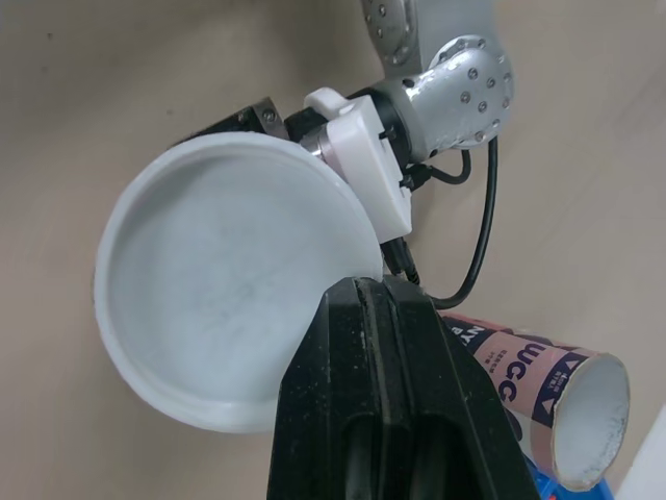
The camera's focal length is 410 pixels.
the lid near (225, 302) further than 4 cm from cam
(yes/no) Yes
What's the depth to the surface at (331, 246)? 10.3 cm
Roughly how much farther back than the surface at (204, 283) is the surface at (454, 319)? 16.4 cm
